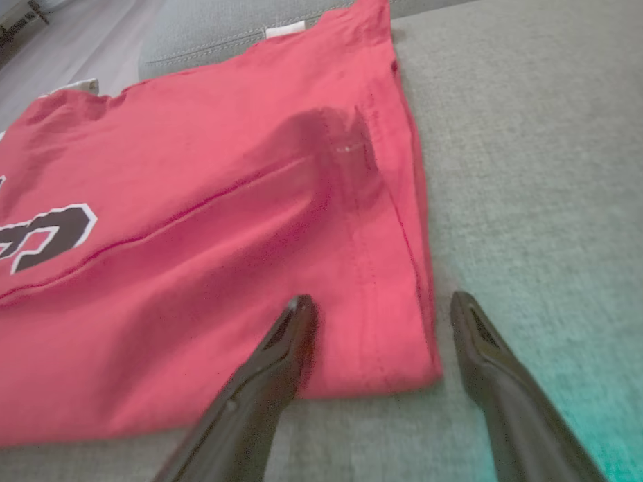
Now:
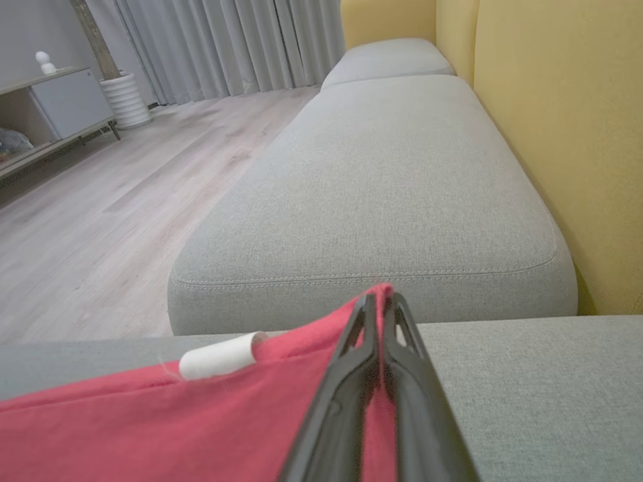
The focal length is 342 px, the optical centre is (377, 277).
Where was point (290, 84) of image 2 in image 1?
out of view
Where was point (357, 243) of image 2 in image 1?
out of view
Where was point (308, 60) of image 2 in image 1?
out of view
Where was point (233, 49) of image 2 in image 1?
out of view
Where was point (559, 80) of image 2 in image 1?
out of view
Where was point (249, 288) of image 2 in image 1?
[230, 48]
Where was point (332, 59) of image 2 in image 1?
out of view
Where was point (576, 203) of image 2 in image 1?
out of view
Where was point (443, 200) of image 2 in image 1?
out of view
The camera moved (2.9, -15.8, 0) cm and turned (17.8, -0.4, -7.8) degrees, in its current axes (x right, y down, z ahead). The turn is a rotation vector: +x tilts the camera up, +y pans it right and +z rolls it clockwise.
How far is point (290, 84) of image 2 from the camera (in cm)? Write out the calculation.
In image 1: out of view, so can't triangulate
Depth by eye ≈ 308.6 cm
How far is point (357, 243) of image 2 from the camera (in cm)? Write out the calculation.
In image 1: out of view, so can't triangulate
Depth by eye ≈ 43.0 cm
